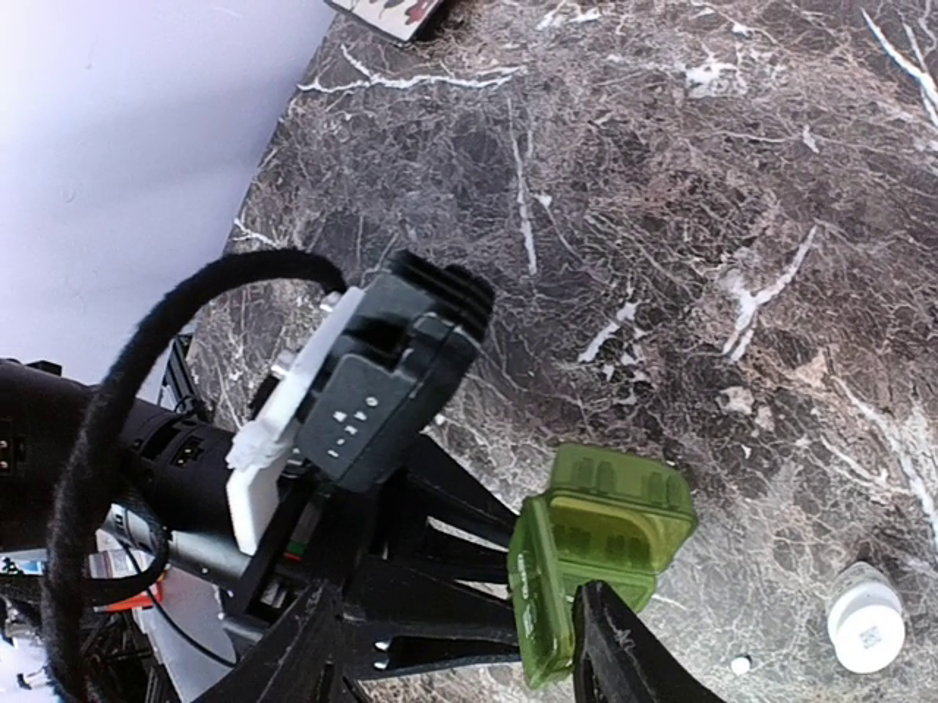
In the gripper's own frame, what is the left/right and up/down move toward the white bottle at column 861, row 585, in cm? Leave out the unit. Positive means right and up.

[14.7, -4.4]

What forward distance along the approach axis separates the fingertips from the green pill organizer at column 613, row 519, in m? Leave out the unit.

0.023

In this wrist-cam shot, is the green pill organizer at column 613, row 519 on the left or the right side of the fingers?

right

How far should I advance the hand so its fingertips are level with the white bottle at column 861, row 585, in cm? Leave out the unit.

1.7

